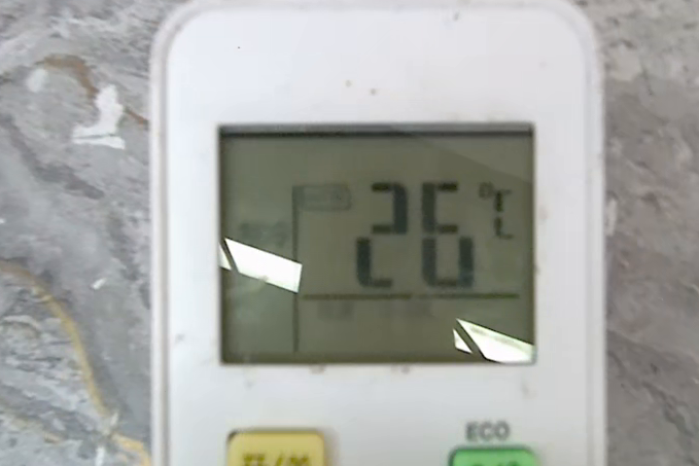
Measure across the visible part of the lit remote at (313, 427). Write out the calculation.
Physical size ≈ 5.4 cm
Edges: (152, 428), (607, 426)
Size in the image = √((607 - 152)² + (428 - 426)²) = 455 px
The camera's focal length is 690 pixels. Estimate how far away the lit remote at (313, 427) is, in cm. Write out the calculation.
Distance = focal length · physical size / size in the image = 690 · 5.4 / 455 = 8.2 cm
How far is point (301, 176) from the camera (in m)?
0.083
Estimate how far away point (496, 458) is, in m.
0.081
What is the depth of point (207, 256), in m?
0.082
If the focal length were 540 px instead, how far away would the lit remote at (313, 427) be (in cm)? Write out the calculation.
Distance = focal length · physical size / size in the image = 540 · 5.4 / 455 = 6.4 cm
